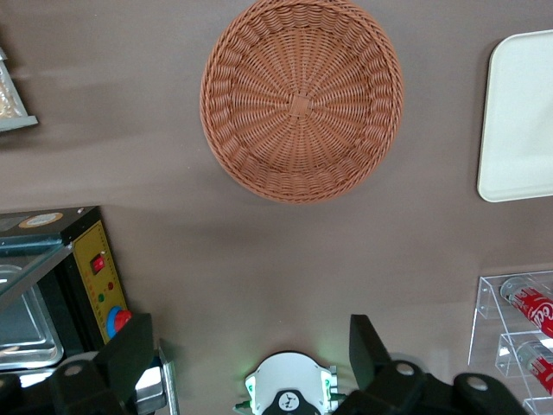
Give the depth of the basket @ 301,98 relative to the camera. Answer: Roughly 51.8 cm.
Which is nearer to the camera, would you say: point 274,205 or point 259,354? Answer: Looks like point 274,205.
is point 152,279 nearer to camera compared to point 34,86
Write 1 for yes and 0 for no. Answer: 0
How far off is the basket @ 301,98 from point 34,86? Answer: approx 41.5 cm
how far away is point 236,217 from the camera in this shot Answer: It's about 60.1 cm away.
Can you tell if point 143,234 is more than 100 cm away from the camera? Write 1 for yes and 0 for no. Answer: 0
